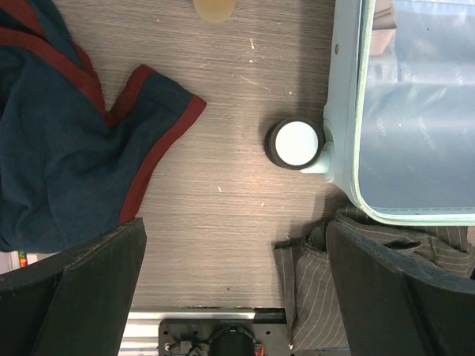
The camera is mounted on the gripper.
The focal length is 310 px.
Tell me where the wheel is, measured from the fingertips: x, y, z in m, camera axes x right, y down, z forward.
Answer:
0.059, -0.067, 0.166
